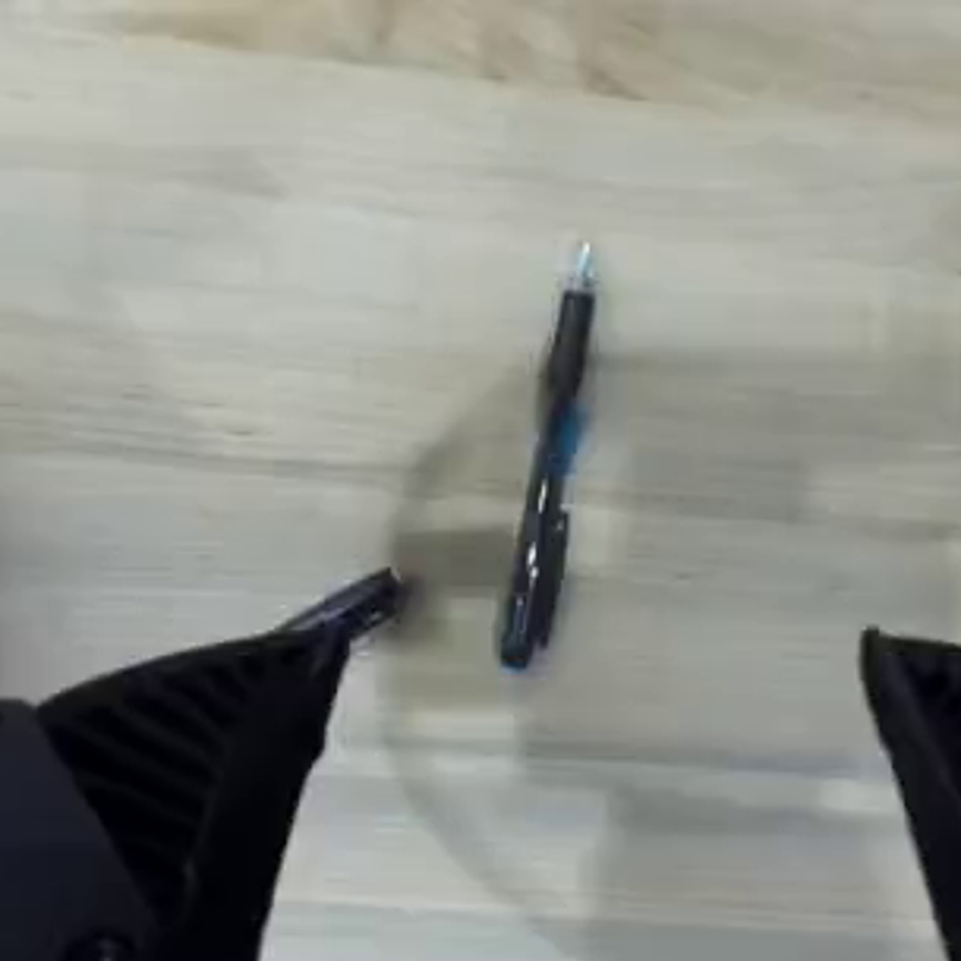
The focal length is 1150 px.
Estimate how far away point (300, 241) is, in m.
0.378
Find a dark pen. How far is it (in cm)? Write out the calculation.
Position in the image: (546, 521)
Edges: (520, 670), (589, 250)
Span in the image = sqrt((589 - 520)^2 + (670 - 250)^2) = 426 px
Real span ≈ 14.3 cm
Depth = focal length * real span / span in the image = 1150 * 14.3 / 426 = 38.6 cm
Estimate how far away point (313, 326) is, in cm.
38.0
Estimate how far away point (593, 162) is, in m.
0.384
